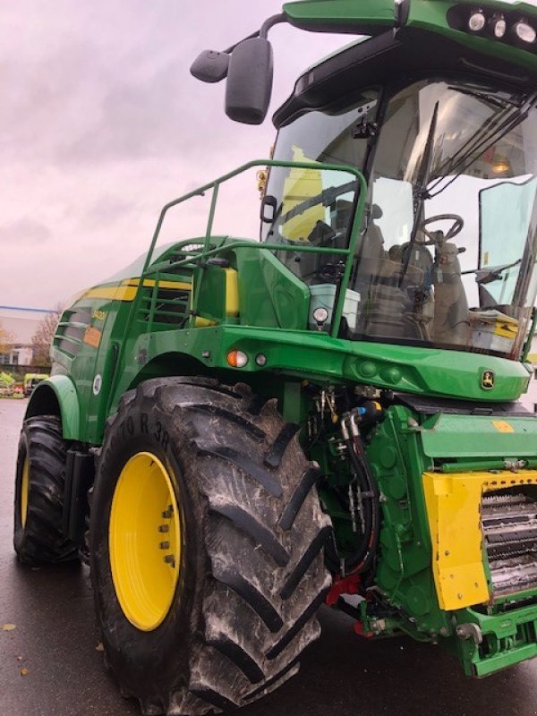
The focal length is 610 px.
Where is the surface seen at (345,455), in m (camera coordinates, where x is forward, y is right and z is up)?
(2.65, 0.33, -0.42)

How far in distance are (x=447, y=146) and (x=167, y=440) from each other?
189 cm

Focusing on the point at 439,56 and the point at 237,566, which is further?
the point at 439,56

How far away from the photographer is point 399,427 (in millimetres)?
2418

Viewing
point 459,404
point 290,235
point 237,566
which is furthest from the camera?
point 290,235

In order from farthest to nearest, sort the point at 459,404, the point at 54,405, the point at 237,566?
the point at 54,405, the point at 459,404, the point at 237,566

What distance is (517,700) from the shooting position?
9.77ft

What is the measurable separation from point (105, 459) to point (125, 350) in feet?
3.37

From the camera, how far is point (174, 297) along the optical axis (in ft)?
13.6

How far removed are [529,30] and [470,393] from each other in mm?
1620

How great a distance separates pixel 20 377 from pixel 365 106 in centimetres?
4778

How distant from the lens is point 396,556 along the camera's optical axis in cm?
237

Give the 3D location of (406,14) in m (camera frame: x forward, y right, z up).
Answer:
(2.61, 0.59, 1.47)

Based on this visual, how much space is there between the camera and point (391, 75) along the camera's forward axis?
2.88m

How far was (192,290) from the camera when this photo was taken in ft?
10.8

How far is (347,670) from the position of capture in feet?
10.4

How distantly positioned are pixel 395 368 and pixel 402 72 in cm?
143

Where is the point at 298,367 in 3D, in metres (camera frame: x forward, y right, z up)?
(2.42, 0.12, -0.04)

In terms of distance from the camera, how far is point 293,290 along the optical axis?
2789 millimetres

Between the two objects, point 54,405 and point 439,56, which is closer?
point 439,56

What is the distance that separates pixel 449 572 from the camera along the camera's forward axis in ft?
7.18

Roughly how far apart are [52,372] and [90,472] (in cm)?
190
